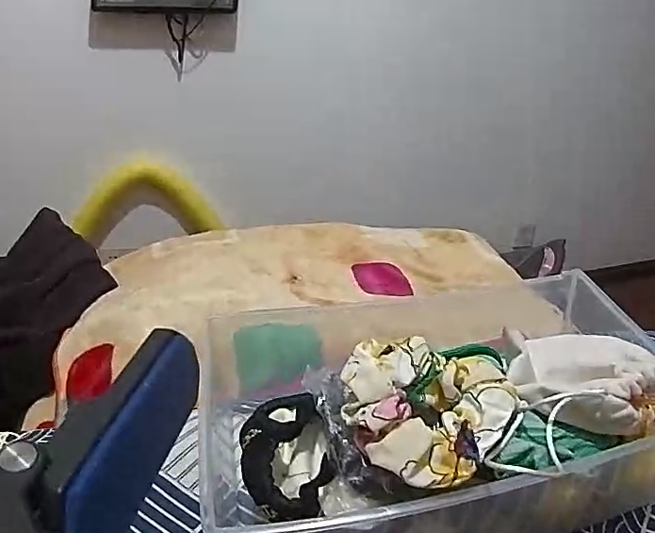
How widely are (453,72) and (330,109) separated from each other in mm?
407

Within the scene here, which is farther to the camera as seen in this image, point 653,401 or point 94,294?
point 94,294

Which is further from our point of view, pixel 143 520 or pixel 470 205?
pixel 470 205

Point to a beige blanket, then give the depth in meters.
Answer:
(304, 260), 0.912 meters

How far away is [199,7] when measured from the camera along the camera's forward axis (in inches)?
53.33

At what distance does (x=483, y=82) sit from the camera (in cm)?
170.7

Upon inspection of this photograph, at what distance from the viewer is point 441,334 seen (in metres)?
0.378

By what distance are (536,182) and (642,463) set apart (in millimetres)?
1800

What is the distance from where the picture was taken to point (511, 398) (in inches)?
10.29

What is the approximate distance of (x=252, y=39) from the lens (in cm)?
148.8

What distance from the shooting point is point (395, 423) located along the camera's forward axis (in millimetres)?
240

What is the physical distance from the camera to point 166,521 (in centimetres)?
29.4

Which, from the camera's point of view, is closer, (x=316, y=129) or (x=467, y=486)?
(x=467, y=486)

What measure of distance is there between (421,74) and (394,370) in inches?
60.33

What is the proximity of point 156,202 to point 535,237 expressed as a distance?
51.39 inches

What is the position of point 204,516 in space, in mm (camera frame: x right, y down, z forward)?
(-54, 105, 225)

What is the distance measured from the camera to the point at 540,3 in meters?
1.647

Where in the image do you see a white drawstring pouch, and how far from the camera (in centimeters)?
(578, 374), 28.4 centimeters

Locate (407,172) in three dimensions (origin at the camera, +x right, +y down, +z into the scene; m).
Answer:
(0.247, -0.291, 1.766)
